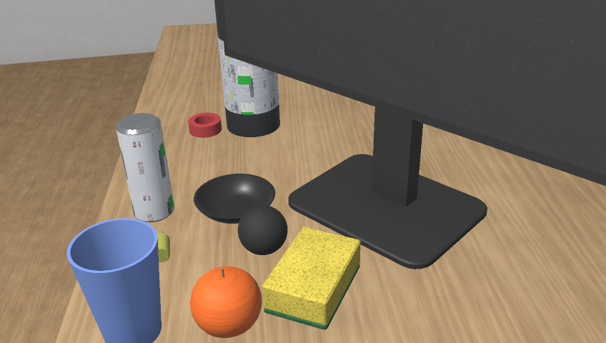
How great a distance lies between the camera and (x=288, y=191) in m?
0.85

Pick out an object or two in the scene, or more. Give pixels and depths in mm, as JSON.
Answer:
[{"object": "can", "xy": [146, 166], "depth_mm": 754}]

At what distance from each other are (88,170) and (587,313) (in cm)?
220.8

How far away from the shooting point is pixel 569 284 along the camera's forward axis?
2.238 feet

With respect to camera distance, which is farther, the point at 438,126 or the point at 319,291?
the point at 438,126

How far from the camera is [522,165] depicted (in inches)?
35.33

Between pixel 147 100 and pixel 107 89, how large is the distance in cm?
222.8

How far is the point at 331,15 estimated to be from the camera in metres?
0.74

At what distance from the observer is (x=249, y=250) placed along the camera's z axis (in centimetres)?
72.1

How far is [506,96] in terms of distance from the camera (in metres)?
0.62

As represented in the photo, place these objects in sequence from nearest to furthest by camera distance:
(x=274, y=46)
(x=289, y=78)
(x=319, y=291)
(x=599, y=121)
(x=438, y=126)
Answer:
(x=599, y=121) → (x=319, y=291) → (x=438, y=126) → (x=274, y=46) → (x=289, y=78)

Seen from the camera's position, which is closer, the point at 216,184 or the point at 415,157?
the point at 415,157

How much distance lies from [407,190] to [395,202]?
0.03 m

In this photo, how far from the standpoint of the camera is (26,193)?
2.38 m

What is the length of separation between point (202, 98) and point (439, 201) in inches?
20.00

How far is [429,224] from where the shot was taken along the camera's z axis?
76.4 cm

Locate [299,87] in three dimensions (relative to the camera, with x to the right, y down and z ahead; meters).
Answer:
(-0.006, -0.156, 1.154)

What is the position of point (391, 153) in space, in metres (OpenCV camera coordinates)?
(0.111, -0.022, 0.777)
